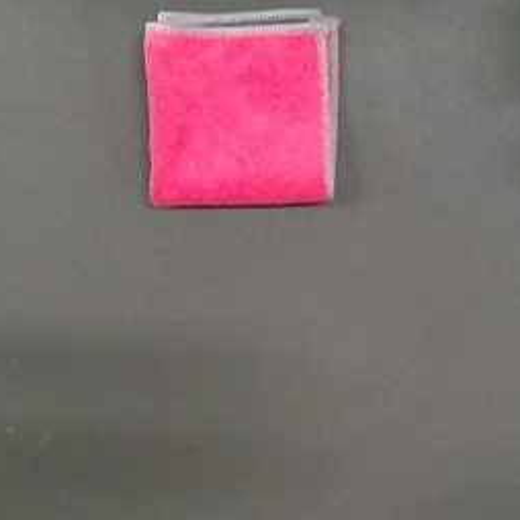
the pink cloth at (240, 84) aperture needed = 11.9 cm
